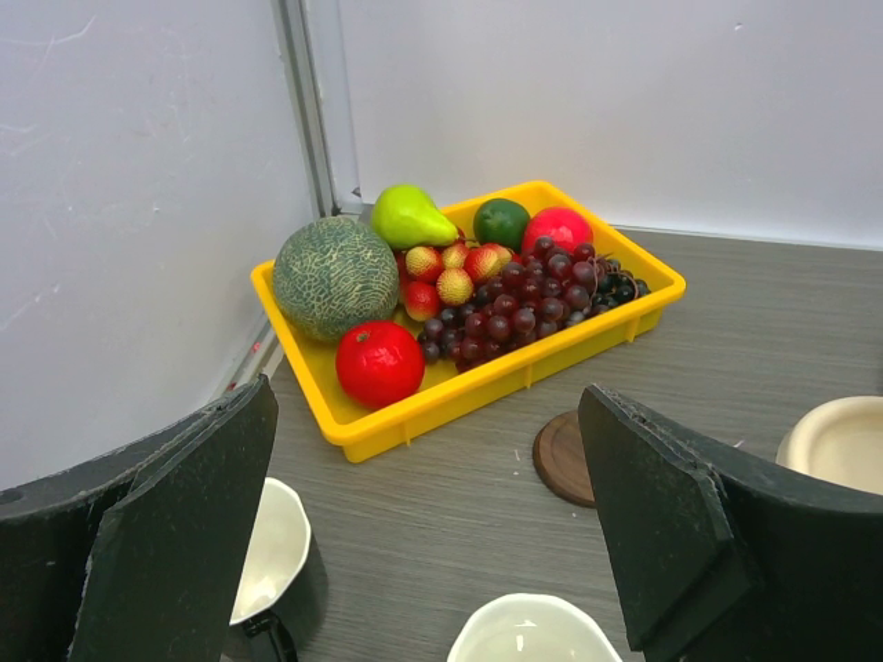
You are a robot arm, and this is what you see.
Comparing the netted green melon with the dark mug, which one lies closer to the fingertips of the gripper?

The dark mug.

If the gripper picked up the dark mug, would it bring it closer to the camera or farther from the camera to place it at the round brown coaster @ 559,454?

Farther.

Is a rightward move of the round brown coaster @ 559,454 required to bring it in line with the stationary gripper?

No.

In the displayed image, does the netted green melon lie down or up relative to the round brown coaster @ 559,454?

Up.

